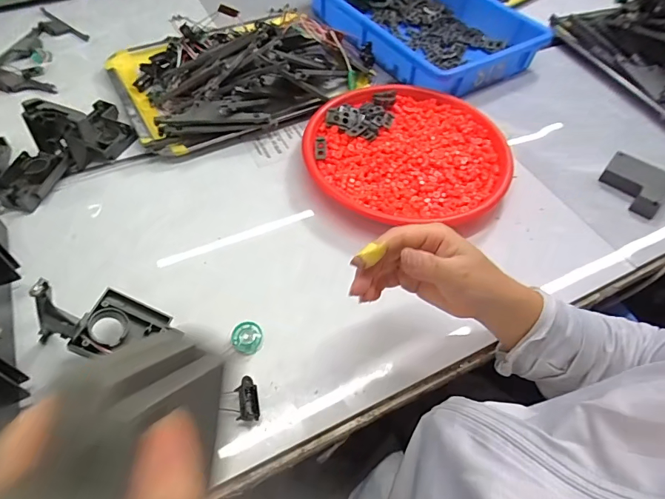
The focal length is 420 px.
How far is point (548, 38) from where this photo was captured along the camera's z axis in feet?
2.19

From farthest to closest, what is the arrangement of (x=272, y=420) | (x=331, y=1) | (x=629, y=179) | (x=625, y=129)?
1. (x=331, y=1)
2. (x=625, y=129)
3. (x=629, y=179)
4. (x=272, y=420)

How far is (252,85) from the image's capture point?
540mm

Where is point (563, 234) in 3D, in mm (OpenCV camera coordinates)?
(276, -18, 497)

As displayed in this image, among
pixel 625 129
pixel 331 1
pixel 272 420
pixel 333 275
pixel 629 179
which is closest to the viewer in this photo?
pixel 272 420

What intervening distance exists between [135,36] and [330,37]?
362mm

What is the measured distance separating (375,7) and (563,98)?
383 millimetres

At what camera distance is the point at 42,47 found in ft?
2.19

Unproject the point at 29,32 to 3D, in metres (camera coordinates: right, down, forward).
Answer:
(-0.500, -0.360, 0.689)

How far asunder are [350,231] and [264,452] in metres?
0.23

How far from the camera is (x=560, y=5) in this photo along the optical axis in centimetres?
92.1

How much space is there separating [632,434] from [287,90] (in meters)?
0.54

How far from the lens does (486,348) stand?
15.80 inches

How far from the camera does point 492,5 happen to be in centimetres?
73.1

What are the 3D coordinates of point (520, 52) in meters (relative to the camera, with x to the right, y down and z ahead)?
(0.295, -0.310, 0.655)

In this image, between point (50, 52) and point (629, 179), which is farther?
point (50, 52)

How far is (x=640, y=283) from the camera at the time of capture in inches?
19.06

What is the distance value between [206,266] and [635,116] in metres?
0.67

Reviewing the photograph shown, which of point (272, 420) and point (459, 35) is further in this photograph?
point (459, 35)

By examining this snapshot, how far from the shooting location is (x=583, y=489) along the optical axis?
0.22 metres

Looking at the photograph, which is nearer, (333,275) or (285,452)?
(285,452)

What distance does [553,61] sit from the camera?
0.72m

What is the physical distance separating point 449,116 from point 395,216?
21.9cm
